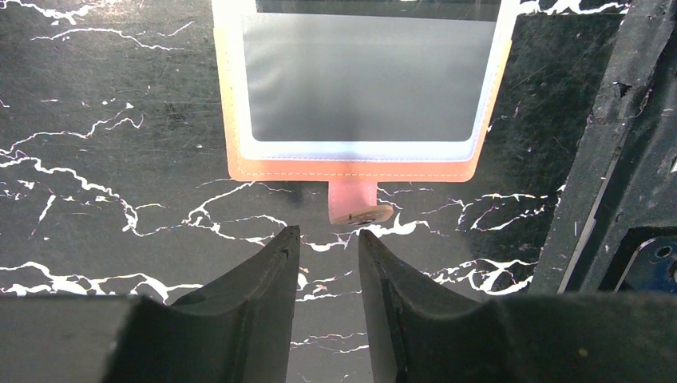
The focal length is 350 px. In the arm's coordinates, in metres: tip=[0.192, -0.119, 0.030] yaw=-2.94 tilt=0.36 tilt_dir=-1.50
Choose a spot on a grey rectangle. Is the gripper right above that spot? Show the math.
Grey rectangle: pixel (358, 77)
Going straight down, the gripper lands at: (325, 216)
Error right in the picture ~ 0.012 m
Error up in the picture ~ 0.064 m
Picture right, in the arm's axes = (cos(yaw), sin(yaw)) = (cos(-2.94), sin(-2.94)) = (-0.980, -0.200)
Picture up, in the arm's axes = (-sin(yaw), cos(yaw)) = (0.200, -0.980)
Move = error right * picture right + error up * picture up = 0.012 * (-0.980, -0.200) + 0.064 * (0.200, -0.980) = (0.001, -0.065) m
Target = tip + move = (0.192, -0.119) + (0.001, -0.065) = (0.193, -0.184) m
Length of the move = sqrt(0.001**2 + (-0.065)**2) = 0.065 m
Lined up (within 0.02 m)? 0.065 >= 0.02, so no
